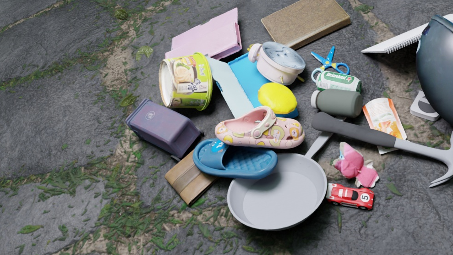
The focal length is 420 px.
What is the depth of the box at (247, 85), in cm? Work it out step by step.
Opposite edges: (206, 57), (297, 115)
True size ~ 26.5 cm
Size in the image = sqrt((297 - 206)**2 + (115 - 57)**2) = 108 px
Distance = focal length * true size / size in the image = 420 * 26.5 / 108 = 103.1 cm
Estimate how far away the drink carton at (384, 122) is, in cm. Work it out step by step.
Opposite edges: (375, 98), (395, 150)
True size ~ 12.0 cm
Size in the image = sqrt((395 - 375)**2 + (150 - 98)**2) = 56 px
Distance = focal length * true size / size in the image = 420 * 12.0 / 56 = 90.0 cm
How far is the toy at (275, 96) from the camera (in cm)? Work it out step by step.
Opposite edges: (257, 98), (296, 98)
True size ~ 8.7 cm
Size in the image = 296 - 257 = 39 px
Distance = focal length * true size / size in the image = 420 * 8.7 / 39 = 93.7 cm
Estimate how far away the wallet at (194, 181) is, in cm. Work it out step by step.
Opposite edges: (186, 204), (216, 177)
True size ~ 9.2 cm
Size in the image = sqrt((216 - 186)**2 + (204 - 177)**2) = 40 px
Distance = focal length * true size / size in the image = 420 * 9.2 / 40 = 96.6 cm
